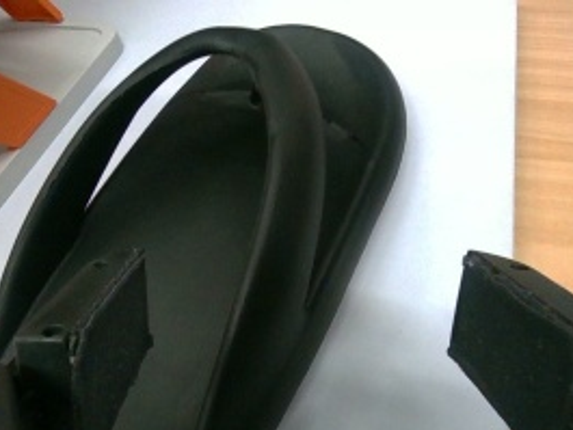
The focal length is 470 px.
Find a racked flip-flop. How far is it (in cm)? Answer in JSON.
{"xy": [202, 258], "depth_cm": 17.8}
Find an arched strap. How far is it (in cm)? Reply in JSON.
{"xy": [290, 199], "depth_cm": 14.3}
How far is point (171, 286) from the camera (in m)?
0.17
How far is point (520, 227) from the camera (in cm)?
20.8
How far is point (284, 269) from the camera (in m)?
0.14
